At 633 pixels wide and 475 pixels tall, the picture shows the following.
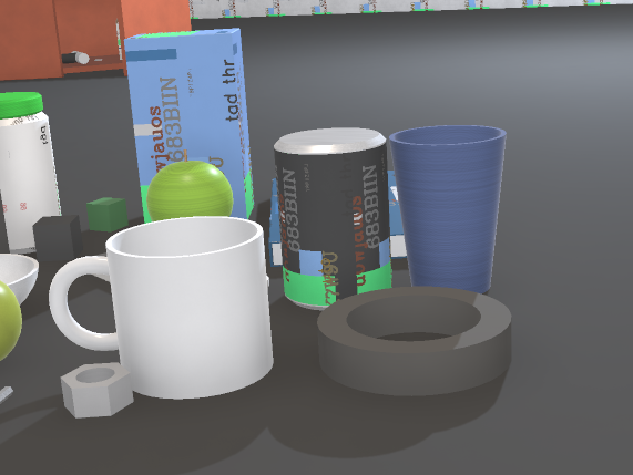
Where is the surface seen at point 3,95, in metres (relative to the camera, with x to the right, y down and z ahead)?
(-0.262, -0.119, 0.838)

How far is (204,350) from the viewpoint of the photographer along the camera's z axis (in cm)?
52.6

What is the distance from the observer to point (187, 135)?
0.880 metres

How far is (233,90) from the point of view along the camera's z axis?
0.867m

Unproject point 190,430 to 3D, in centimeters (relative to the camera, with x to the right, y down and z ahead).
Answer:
(-6.3, 9.6, 49.5)

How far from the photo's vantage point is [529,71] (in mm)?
1889

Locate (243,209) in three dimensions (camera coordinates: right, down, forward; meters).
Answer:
(-0.066, -0.025, 0.896)

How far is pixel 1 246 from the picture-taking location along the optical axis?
0.796 meters

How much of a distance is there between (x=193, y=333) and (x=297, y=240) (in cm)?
14.2

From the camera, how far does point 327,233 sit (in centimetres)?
63.5

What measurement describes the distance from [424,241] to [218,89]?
295 millimetres

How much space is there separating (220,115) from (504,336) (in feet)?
1.367

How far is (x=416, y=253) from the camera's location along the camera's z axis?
0.663 metres

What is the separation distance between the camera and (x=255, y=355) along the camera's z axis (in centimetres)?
54.6

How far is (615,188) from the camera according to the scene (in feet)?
3.066
